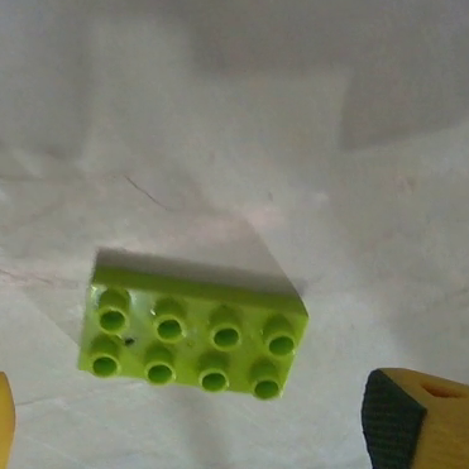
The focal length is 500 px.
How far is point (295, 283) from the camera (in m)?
0.148
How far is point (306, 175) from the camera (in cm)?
13.5
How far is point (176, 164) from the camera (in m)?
0.133
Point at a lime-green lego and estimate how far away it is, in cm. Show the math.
Position in the image: (157, 329)
Edges: (85, 319), (296, 350)
Size in pixels = sqrt((296 - 85)^2 + (350 - 319)^2) = 213 px
Actual size ≈ 6.1 cm
Depth = focal length * actual size / size in pixels = 500 * 6.1 / 213 = 14.3 cm
